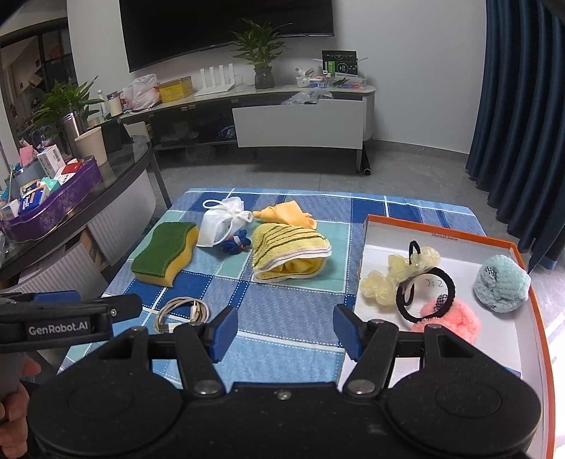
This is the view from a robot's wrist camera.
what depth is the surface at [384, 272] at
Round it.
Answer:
30 centimeters
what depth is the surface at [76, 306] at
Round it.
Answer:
11 centimeters
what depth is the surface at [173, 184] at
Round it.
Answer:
135 centimeters
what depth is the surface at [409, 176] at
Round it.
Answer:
124 centimeters
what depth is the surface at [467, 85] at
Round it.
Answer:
102 centimeters
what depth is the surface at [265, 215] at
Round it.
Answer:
38 centimeters
